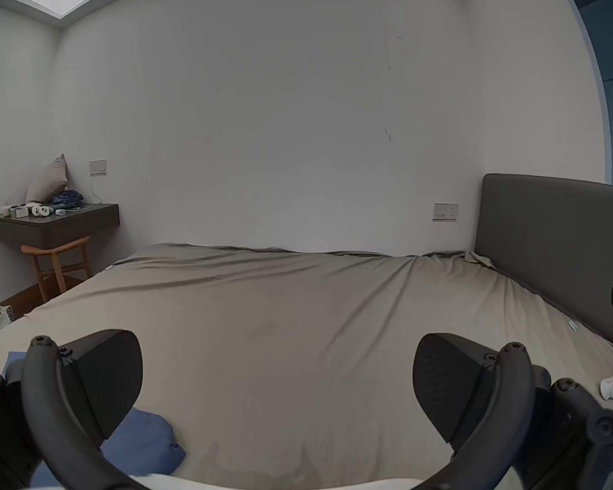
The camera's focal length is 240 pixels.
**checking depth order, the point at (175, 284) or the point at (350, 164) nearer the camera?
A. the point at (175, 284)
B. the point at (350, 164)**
A

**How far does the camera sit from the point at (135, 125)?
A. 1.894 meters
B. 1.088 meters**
B

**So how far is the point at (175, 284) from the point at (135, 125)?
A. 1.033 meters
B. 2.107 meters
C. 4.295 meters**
A

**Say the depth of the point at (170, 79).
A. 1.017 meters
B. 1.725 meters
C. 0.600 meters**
A

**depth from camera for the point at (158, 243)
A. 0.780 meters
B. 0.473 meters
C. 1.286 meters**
C

